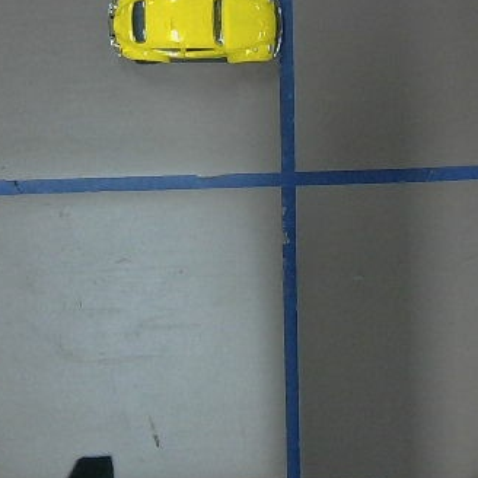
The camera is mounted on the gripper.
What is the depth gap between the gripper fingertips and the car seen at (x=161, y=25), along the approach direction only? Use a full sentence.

Along the tool axis, the car seen at (x=161, y=25) sits beyond the tool tip by 29.1 centimeters.

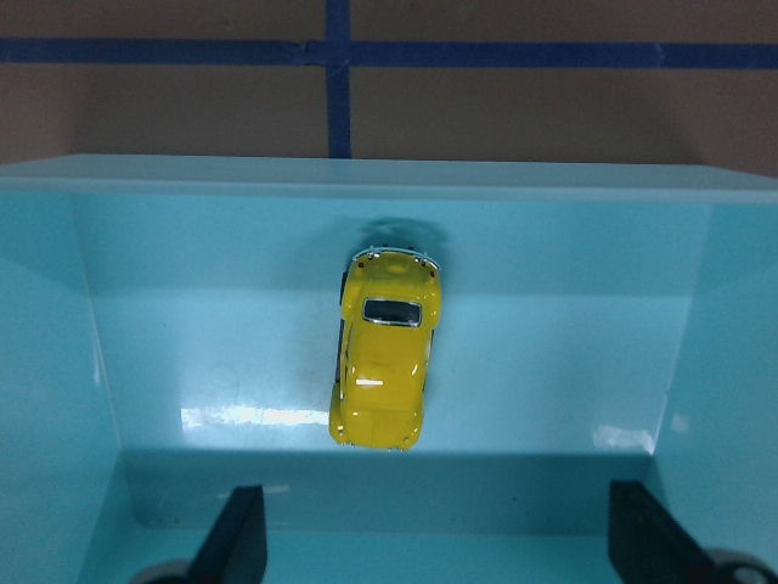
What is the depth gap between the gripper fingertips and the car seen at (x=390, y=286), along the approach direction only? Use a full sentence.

Along the tool axis, the car seen at (x=390, y=286) sits beyond the tool tip by 9.5 centimeters.

